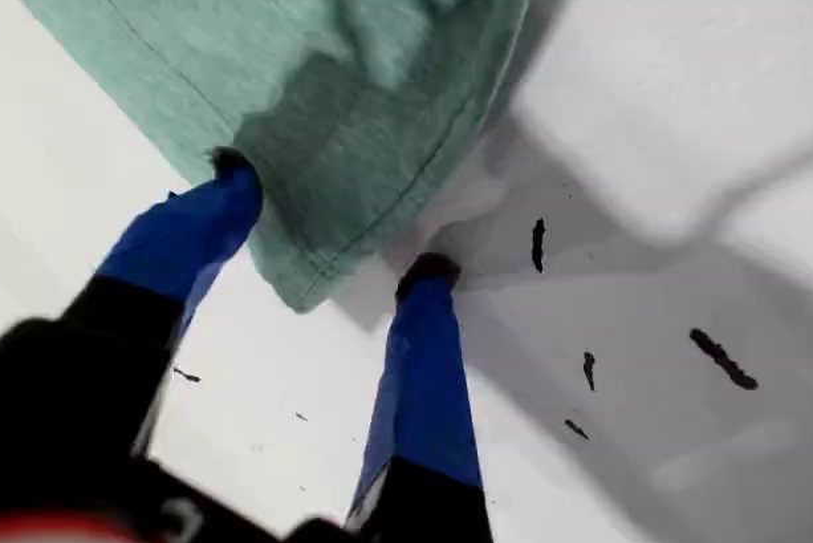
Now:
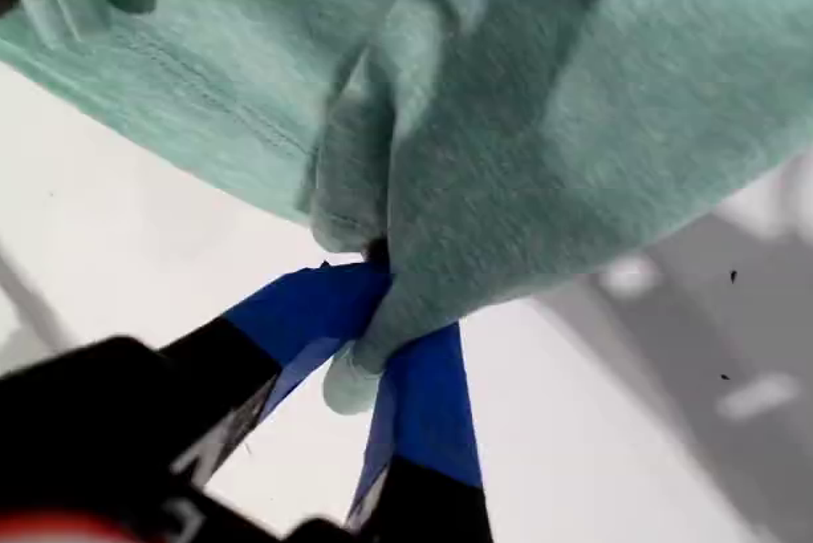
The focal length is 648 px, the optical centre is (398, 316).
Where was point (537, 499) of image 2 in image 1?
[255, 366]
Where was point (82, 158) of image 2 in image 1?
out of view
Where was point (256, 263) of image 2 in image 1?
out of view
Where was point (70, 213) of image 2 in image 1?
out of view
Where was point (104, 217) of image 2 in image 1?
out of view
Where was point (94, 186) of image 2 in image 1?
out of view
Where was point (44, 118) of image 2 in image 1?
out of view
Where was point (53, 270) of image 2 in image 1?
out of view
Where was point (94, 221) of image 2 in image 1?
out of view
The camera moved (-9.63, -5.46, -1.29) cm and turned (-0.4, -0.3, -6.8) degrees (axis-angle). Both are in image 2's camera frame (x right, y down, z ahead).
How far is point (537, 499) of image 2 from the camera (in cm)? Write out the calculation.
Match in image 1: (255, 366)
Lens distortion: small
With the camera's turn undone = (255, 366) rotated by (0.4, 0.3, 6.8) degrees = (254, 344)
Disparity in x = 254 - 537 = -283 px
Pixels from centre = 254 - 398 = -144 px
Depth = (focal length * move right - pixels from centre * move ahead) / disparity = (648 * (-9.63) - (-144) * (-1.29)) / (-283) = (-6240.24 - 185.76) / (-283) = -6426 / (-283) = 22.7 cm
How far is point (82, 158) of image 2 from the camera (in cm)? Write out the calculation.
Match in image 1: out of view, so can't triangulate
Depth by eye ≈ 27.0 cm
